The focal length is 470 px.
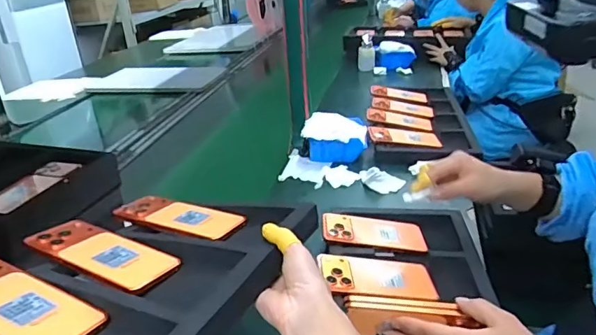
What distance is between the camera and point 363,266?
710mm

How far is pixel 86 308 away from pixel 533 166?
605 mm

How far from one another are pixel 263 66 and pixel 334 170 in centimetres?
156.4

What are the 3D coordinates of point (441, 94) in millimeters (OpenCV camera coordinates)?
(380, -195, 1277)

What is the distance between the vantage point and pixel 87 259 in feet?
1.54

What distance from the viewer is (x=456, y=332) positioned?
0.50 m

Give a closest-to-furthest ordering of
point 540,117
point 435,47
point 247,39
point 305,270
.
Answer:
point 305,270 → point 540,117 → point 435,47 → point 247,39

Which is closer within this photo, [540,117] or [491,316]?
[491,316]

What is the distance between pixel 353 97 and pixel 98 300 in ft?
3.78

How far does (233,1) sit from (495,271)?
7.625 ft

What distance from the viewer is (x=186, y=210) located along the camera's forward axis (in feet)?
2.00

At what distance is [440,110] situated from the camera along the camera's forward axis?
127.3 cm

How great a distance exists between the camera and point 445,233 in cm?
77.7

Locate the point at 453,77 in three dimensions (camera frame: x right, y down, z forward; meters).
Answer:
(0.472, -0.274, 1.466)

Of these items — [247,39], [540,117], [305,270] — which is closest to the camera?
[305,270]

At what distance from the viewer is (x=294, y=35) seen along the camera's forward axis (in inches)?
40.00

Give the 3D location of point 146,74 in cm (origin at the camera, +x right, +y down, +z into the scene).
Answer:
(-64.3, -39.5, 193.2)

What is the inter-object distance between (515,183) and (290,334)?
411 millimetres

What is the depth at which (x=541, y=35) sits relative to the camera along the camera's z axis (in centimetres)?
33.9

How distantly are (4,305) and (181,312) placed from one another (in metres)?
0.15

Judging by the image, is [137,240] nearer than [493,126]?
Yes

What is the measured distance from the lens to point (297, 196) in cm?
95.6
